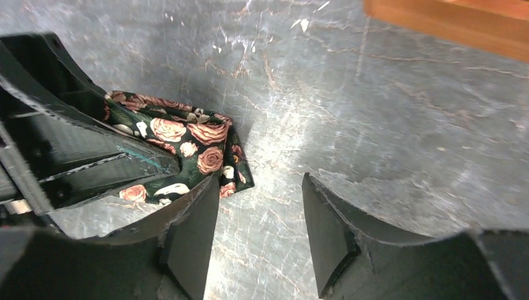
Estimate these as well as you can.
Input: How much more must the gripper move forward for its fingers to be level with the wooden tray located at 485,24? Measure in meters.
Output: Around 0.042 m
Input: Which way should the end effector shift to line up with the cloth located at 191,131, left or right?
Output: Left
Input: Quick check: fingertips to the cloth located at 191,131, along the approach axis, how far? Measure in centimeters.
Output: Around 4.4 cm
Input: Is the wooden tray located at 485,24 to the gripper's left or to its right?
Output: Right
